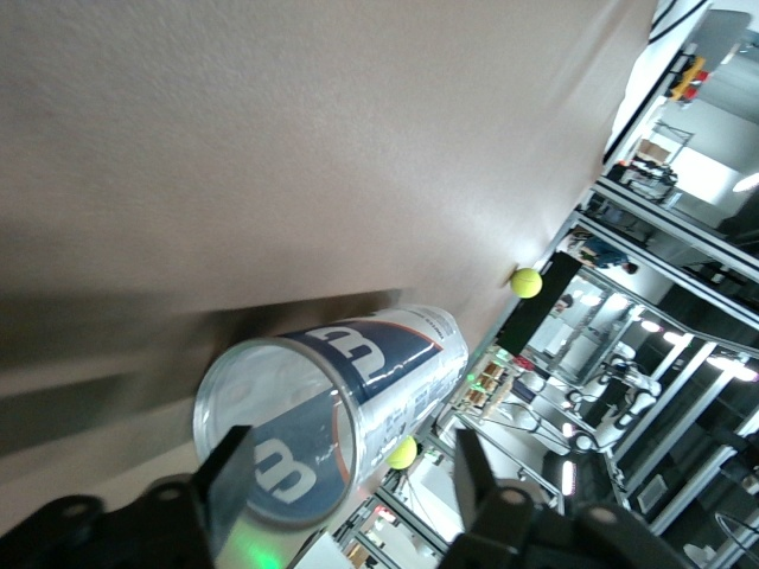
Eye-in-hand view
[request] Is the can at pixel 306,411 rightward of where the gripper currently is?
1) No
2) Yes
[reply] 1
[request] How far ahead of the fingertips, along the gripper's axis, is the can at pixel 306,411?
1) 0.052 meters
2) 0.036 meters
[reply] 1
